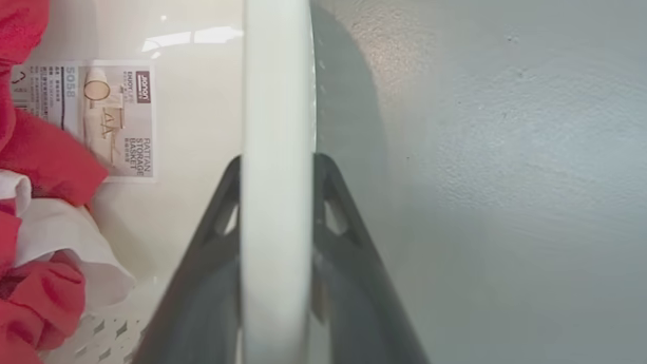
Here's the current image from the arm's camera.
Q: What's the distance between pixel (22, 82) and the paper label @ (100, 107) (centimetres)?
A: The distance is about 4 cm.
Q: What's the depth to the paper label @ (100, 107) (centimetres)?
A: 24 cm from the camera.
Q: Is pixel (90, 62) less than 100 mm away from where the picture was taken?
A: No.
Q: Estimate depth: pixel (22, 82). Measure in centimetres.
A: I'd say 23 cm.
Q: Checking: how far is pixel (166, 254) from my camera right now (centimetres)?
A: It's about 24 cm away.
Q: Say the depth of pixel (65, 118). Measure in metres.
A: The camera is 0.24 m from pixel (65, 118).
